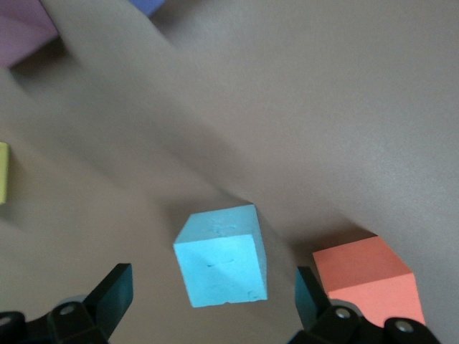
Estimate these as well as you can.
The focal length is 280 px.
Query: Horizontally in the camera view, the space between the pale pink block at pixel column 362, row 272 and the purple block at pixel column 27, row 28 lies on which side of the pale pink block at pixel column 362, row 272, left or right? Return JSON.
Result: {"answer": "left"}
Query: Which is nearer the left edge of the frame, the pale pink block at pixel column 362, row 272 or the purple block at pixel column 27, row 28? Return JSON.
Result: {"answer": "the purple block"}
Query: After a vertical flip of this frame, where would the green block at pixel column 3, row 146 appear: right or left? Return JSON.
Result: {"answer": "left"}
Query: After rotating the image 180 degrees, does the blue block at pixel column 219, row 249 appear to the left of the green block at pixel column 3, row 146? Return JSON.
Result: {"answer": "yes"}
